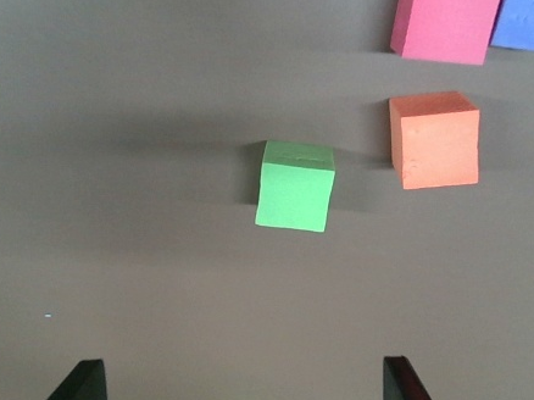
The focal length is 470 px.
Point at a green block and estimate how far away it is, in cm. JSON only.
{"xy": [296, 171], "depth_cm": 38.5}
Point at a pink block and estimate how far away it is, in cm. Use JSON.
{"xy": [446, 10], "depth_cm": 32.6}
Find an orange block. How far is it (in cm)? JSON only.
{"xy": [435, 126], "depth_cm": 36.3}
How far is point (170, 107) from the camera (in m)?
0.427
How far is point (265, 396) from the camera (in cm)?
57.7
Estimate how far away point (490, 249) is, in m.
0.468
